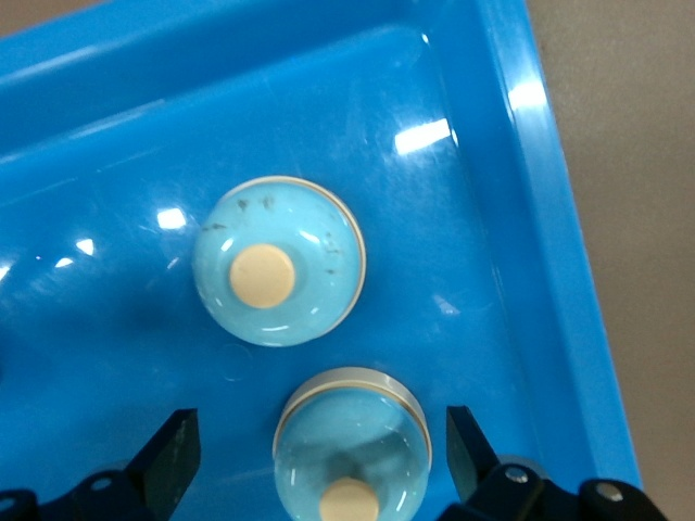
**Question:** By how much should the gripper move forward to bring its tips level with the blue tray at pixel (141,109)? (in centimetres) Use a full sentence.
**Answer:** In the gripper's forward direction, the gap from the tips to the blue tray at pixel (141,109) measures 1.6 cm.

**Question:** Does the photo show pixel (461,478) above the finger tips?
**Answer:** No.

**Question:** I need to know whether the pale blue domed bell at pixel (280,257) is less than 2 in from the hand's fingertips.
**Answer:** no

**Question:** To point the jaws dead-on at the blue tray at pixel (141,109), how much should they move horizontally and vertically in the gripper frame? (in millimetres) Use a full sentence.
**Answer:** To center the blue tray at pixel (141,109) on the tool axis, the gripper moves 72 mm to the left and 119 mm up.

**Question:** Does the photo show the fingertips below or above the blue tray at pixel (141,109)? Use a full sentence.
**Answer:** In the photo, the fingertips are below the blue tray at pixel (141,109).

